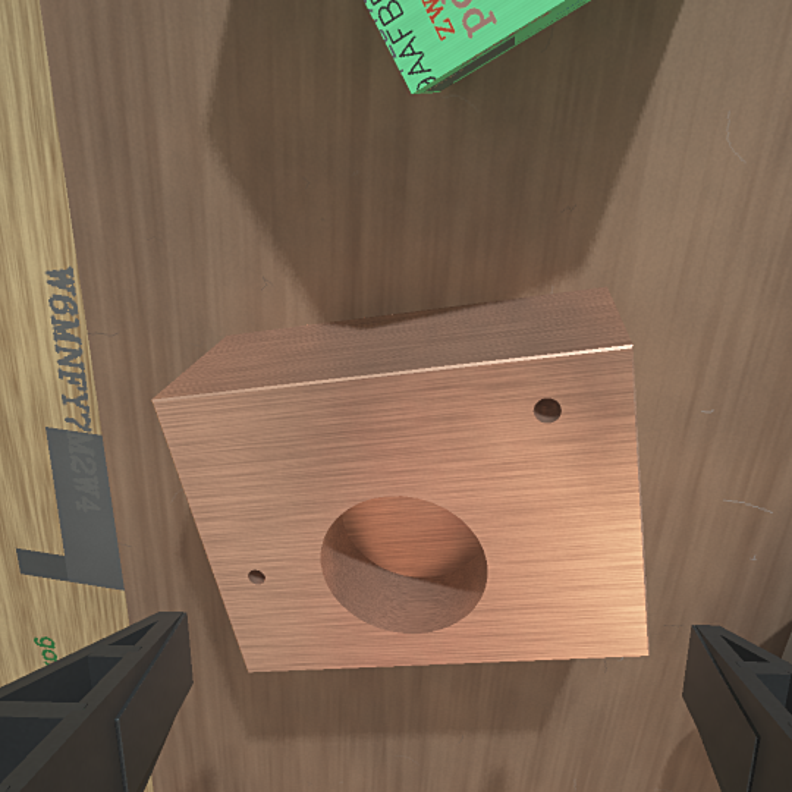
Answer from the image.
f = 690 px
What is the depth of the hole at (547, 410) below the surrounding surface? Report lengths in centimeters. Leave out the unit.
0.9
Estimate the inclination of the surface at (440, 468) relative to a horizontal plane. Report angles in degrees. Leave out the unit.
0
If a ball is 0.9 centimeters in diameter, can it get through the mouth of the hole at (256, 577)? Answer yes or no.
no
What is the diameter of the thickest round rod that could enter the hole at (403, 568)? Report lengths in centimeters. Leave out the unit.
4.1
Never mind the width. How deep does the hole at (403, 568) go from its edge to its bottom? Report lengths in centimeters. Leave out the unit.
2.2
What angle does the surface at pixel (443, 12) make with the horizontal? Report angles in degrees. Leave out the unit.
0
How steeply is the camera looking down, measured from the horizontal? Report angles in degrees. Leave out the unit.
64
